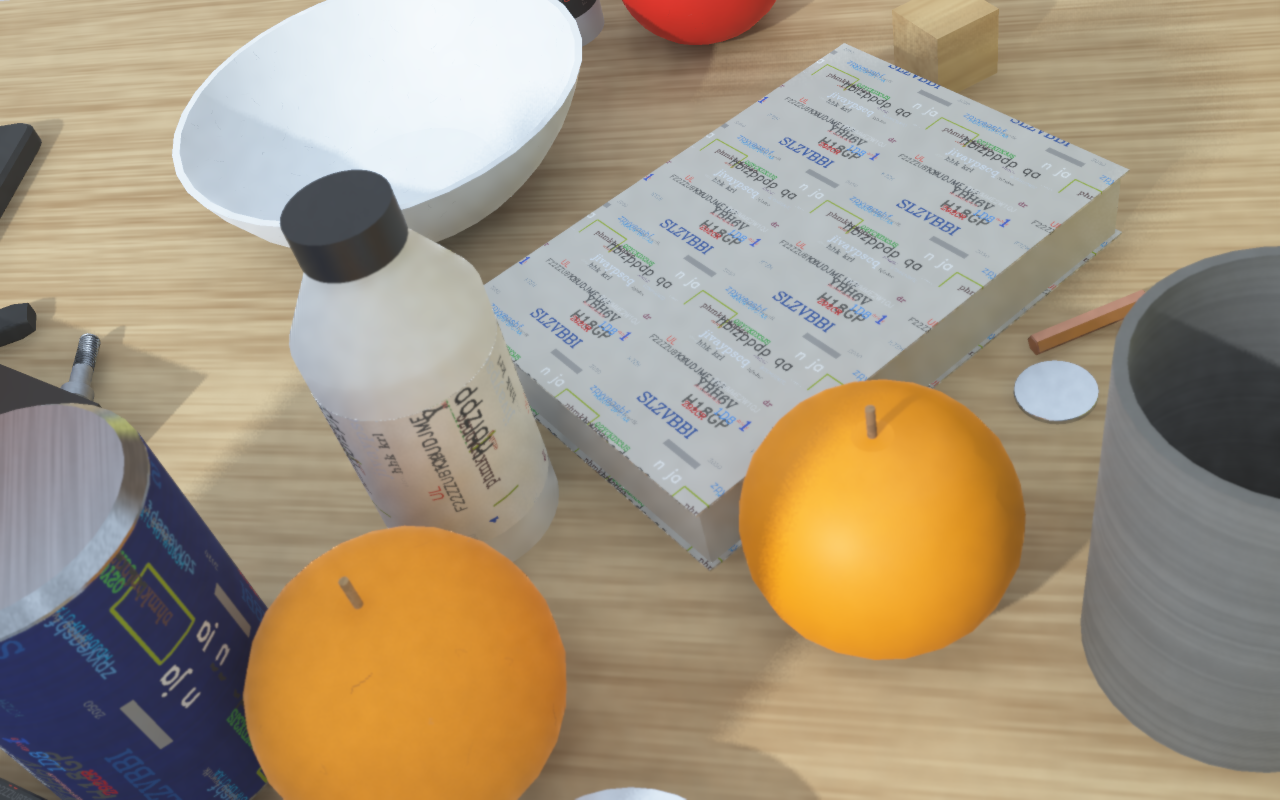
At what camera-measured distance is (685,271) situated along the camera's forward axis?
1.419 feet

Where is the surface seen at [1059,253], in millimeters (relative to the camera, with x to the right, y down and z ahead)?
(141, -49, 426)

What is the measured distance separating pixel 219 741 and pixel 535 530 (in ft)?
0.369

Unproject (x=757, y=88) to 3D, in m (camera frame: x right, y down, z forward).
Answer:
(0.051, -0.134, 0.545)

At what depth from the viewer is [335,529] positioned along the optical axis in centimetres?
42.3

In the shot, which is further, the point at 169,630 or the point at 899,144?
the point at 899,144

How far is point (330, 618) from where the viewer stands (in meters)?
0.303

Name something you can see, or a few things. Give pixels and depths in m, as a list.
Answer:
- bolt [84,367]: 0.490 m
- coin [1056,392]: 0.401 m

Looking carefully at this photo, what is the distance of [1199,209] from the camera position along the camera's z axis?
447 millimetres

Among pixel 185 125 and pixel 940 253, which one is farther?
pixel 185 125

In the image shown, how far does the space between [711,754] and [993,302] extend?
175 mm

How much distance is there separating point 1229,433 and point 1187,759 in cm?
8.4

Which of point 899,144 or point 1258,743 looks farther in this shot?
point 899,144

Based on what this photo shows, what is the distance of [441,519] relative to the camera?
1.236 ft

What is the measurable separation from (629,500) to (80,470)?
0.548ft

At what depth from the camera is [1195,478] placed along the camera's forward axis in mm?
249

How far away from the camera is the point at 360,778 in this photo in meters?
0.293

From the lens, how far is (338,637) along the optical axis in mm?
299
